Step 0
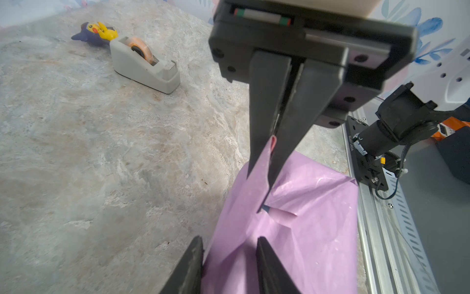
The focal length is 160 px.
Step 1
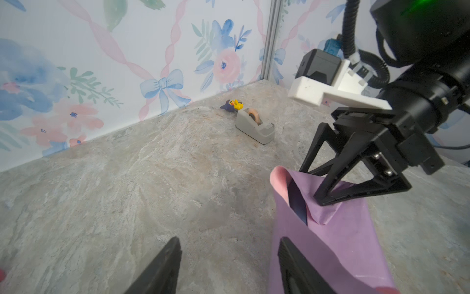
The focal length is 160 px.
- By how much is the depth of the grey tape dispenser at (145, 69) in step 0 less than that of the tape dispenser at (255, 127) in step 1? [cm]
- 15.6 cm
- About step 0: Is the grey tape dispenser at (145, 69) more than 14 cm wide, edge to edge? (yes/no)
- no
